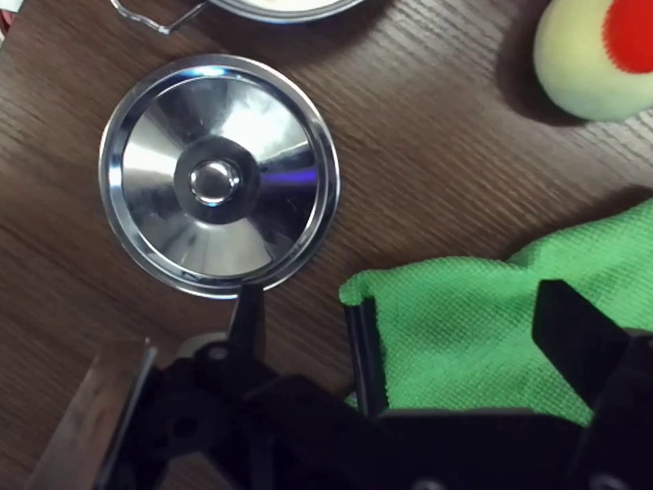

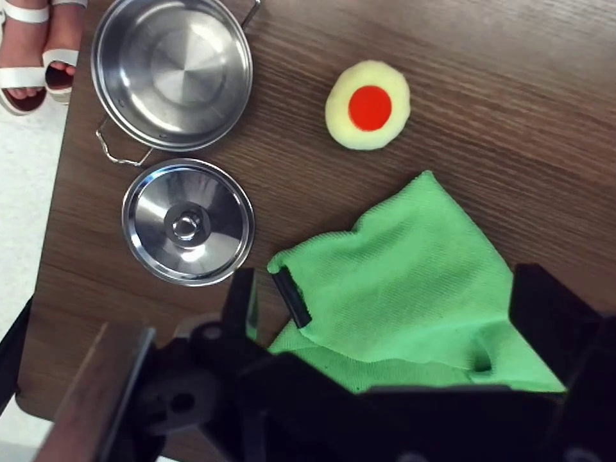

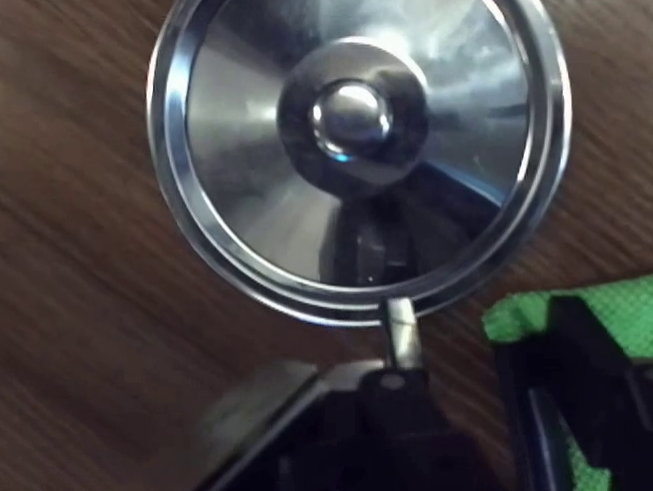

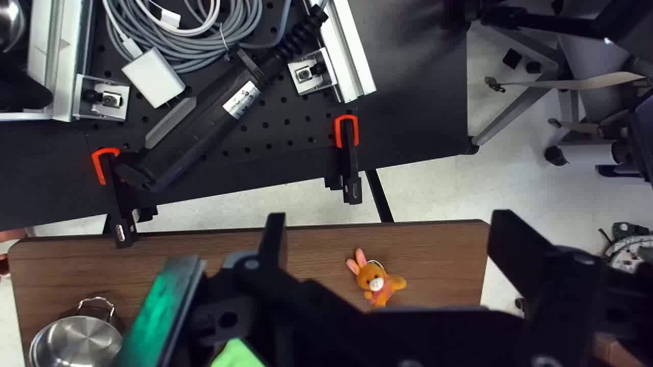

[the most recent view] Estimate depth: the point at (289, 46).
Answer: It's about 16.2 inches away.
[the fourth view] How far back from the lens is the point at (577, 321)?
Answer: I'd say 3.4 inches.
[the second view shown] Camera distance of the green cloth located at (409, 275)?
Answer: Approximately 13.1 inches.
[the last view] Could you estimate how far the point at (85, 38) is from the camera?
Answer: Roughly 14.6 inches.
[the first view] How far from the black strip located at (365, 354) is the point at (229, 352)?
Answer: That's roughly 3.7 inches.
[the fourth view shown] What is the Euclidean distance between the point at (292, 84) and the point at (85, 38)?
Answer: It comes to 8.3 inches.
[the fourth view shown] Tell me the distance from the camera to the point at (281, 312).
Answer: 4.0 inches, roughly.
